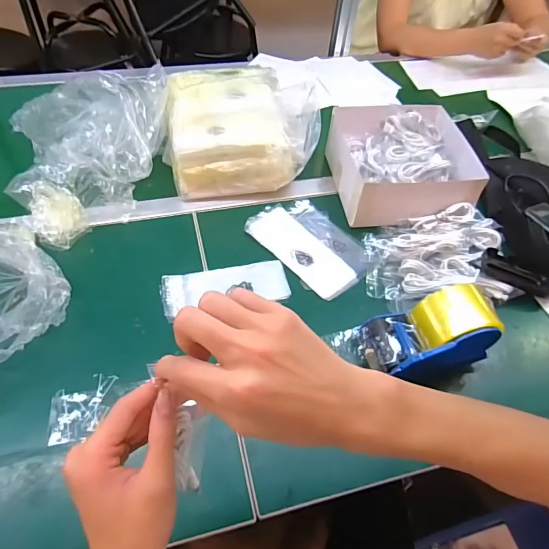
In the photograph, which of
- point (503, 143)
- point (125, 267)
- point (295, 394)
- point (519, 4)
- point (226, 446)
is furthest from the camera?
point (519, 4)

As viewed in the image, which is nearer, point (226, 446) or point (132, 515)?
point (132, 515)

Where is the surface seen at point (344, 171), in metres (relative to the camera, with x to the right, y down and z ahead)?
(0.115, -0.169, 0.688)

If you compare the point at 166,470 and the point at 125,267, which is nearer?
the point at 166,470

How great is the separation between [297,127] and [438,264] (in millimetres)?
300

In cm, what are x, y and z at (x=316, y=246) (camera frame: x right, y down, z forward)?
(6.5, -4.2, 64.1)

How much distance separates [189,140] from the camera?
632mm

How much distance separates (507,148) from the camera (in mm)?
838

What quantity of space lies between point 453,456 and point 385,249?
1.249 feet

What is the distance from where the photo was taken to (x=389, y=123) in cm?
74.0

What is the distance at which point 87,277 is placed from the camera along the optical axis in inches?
23.39

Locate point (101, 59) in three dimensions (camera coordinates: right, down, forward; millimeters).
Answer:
(-612, -761, 1478)

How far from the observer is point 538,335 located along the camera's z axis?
56.9cm

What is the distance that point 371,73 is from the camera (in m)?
0.989

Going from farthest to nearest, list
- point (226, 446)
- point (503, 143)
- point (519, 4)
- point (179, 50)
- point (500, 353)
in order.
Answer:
point (179, 50) > point (519, 4) > point (503, 143) > point (500, 353) > point (226, 446)

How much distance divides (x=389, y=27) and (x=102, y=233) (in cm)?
92.8

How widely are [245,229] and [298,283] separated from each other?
131 mm

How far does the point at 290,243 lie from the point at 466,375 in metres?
0.304

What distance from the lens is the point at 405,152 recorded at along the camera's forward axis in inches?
27.55

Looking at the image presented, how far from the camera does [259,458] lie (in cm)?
46.0

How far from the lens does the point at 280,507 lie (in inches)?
16.96

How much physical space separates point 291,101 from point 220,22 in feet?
4.026

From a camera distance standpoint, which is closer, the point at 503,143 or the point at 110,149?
the point at 110,149
